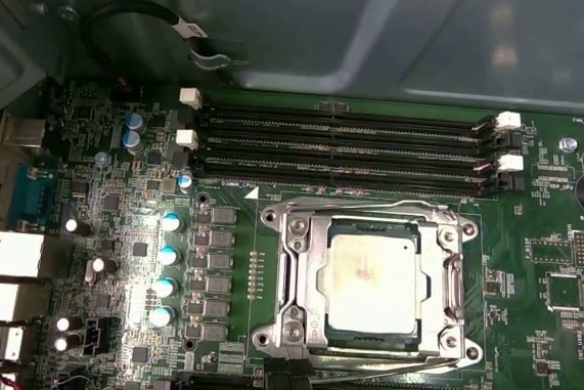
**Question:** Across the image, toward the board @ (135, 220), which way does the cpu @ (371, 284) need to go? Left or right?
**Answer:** Left

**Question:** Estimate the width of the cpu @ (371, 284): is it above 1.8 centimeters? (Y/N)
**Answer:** Y

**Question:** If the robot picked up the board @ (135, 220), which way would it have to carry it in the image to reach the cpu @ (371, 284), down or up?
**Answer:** Down

